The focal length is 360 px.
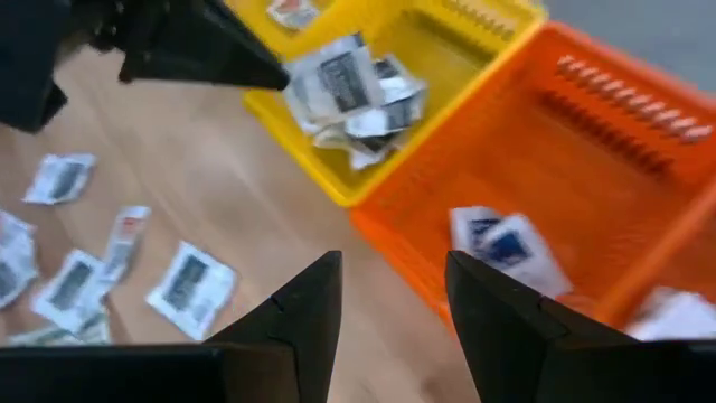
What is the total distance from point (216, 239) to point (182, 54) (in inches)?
5.41

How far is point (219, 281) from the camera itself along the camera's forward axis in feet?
0.835

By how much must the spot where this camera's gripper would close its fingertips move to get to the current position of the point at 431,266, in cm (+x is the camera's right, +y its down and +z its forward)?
(2.8, 2.0, 10.4)

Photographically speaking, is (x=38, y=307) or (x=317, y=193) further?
(x=38, y=307)

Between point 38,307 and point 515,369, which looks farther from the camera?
point 38,307

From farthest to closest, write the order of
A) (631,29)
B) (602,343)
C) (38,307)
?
1. (38,307)
2. (631,29)
3. (602,343)

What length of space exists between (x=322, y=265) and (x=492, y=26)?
0.669 feet

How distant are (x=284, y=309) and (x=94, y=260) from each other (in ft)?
0.988

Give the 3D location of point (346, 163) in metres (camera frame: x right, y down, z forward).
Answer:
(-0.014, -0.026, 0.253)

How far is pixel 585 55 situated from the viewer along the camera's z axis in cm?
18.7

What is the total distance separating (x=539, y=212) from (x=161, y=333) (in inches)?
10.47

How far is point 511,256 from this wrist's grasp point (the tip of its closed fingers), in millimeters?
117

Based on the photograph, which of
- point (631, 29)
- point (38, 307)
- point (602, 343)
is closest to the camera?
point (602, 343)

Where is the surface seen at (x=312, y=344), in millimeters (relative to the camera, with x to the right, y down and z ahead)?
(-10, 27, 69)

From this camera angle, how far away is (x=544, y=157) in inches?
8.83

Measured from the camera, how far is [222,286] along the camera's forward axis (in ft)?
0.829

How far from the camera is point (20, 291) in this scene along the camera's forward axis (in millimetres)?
297

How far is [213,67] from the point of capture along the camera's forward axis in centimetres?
18.6

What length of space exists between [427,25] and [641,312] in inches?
8.94

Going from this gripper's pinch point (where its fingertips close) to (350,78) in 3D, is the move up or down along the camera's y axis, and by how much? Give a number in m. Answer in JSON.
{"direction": "up", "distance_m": 0.088}

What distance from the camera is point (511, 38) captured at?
0.219m

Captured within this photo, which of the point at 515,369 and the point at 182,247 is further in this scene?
the point at 182,247

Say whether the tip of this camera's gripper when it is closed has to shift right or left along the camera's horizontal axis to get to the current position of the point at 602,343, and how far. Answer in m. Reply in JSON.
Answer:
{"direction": "right", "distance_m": 0.026}

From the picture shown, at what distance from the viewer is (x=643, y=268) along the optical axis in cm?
14.3

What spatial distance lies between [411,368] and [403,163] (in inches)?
4.63

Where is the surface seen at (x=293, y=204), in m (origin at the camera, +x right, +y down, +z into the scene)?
(-0.052, 0.002, 0.262)

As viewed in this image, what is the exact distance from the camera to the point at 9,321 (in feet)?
0.951
